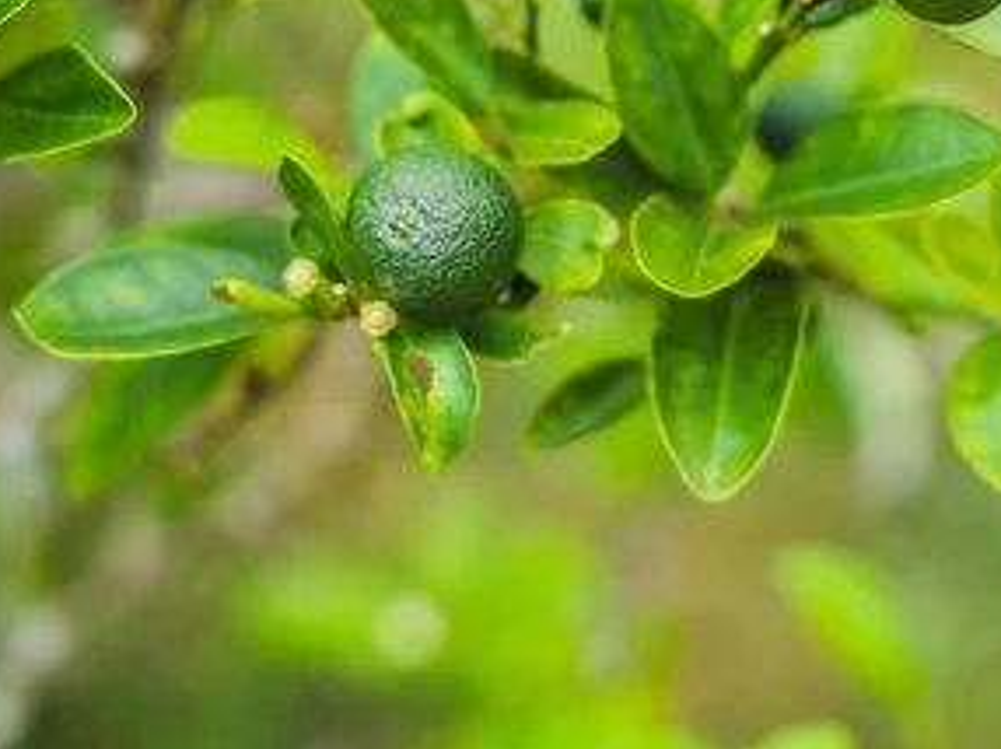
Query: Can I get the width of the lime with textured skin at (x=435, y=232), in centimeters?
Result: 2.6 cm.
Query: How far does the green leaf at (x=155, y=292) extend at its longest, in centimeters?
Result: 4.0 cm.
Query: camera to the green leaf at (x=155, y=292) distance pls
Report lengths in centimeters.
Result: 44.5 cm.
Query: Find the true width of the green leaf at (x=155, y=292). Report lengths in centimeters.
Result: 1.8 cm.
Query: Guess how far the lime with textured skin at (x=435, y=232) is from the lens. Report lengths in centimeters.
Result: 41.6 cm.
